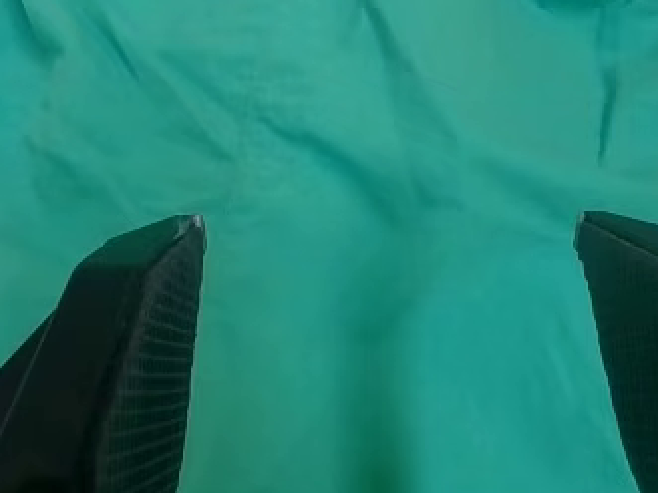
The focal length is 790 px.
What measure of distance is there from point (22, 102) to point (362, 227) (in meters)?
0.090

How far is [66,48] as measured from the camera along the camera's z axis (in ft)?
0.648

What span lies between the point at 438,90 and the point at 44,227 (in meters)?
0.103

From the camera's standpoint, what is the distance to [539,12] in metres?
0.228

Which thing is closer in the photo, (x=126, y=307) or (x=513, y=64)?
(x=126, y=307)

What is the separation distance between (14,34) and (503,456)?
15.8 centimetres

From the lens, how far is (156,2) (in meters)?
0.209

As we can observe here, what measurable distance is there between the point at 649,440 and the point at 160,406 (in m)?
0.052

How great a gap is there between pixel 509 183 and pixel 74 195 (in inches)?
4.14

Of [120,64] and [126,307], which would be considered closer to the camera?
[126,307]

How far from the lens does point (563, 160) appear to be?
20.0cm

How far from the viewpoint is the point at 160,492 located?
0.081m

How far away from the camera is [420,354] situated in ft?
0.570

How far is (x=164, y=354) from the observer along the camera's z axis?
83mm

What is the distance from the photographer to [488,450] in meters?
0.166

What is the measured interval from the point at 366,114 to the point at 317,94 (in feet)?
0.045

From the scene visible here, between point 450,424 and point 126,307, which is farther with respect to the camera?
point 450,424

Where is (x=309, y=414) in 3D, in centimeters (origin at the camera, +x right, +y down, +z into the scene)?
(-0.4, 3.5, 16.8)

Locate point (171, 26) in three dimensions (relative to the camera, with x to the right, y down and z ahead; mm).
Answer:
(-42, -59, 206)

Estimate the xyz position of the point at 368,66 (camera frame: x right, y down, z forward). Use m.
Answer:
(0.011, -0.048, 0.205)

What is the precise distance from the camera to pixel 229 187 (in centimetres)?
18.9
